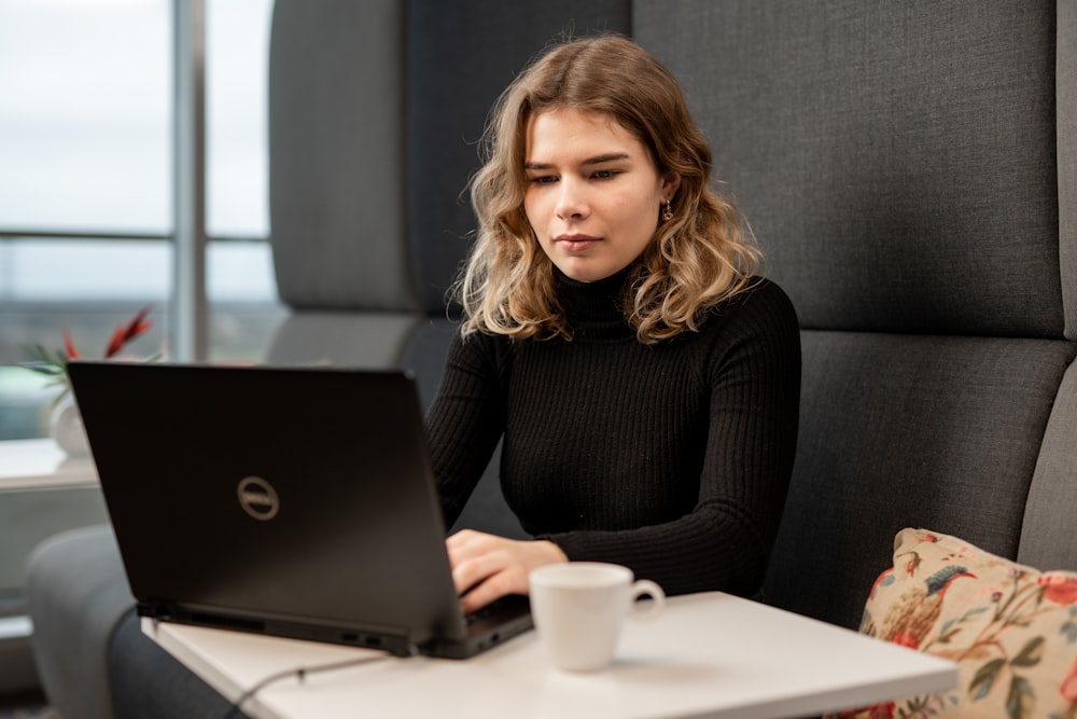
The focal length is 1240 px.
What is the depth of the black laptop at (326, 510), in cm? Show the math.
Edges: (68, 364), (529, 629)
Actual size ~ 43.0 cm
Size in pixels = sqrt((529 - 68)**2 + (629 - 364)**2) = 532 px
Depth = focal length * actual size / size in pixels = 1240 * 43.0 / 532 = 100.2 cm
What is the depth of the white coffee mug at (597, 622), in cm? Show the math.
Edges: (530, 607), (663, 607)
Actual size ~ 9.7 cm
Size in pixels = 663 - 530 = 133 px
Depth = focal length * actual size / size in pixels = 1240 * 9.7 / 133 = 90.4 cm
